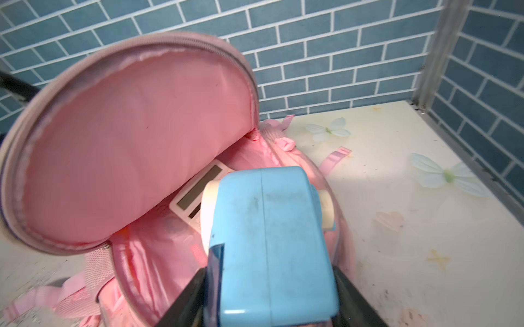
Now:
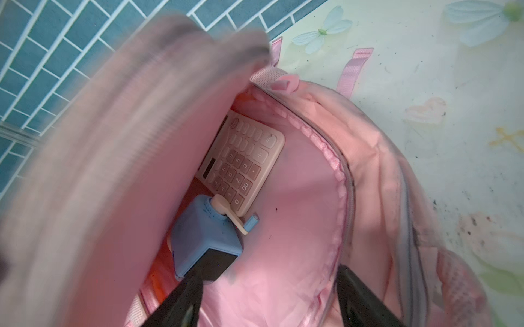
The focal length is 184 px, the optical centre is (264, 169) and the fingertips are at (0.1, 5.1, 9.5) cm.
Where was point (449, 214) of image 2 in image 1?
[395, 304]
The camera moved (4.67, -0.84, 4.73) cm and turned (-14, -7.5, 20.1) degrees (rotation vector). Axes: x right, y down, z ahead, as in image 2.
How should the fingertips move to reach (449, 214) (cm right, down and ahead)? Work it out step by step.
Match in image 1: (395, 304)
Lens distortion: small, but non-square pixels can throw off triangulation
Estimated depth ≈ 16.8 cm
Right of the camera ≈ 16.9 cm
Down from the camera ≈ 3.8 cm
From the fingertips = (right, down, depth) - fingertips = (16.9, 3.8, 16.8) - (0.1, 5.1, 9.5) = (16.8, -1.3, 7.3) cm
Between the fingers? no
